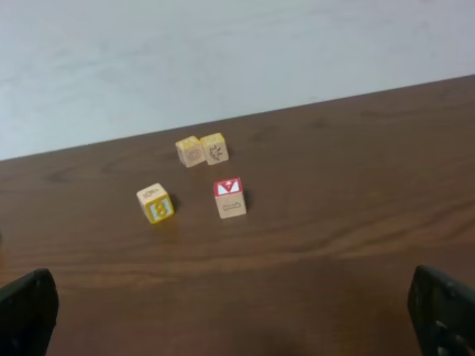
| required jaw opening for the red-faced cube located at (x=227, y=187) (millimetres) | 29 |
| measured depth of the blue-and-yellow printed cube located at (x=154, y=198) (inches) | 16 |
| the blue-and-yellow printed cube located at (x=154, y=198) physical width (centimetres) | 3 |
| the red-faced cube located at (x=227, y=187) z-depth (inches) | 15 |
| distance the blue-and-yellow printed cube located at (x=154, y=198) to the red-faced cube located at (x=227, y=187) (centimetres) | 8 |
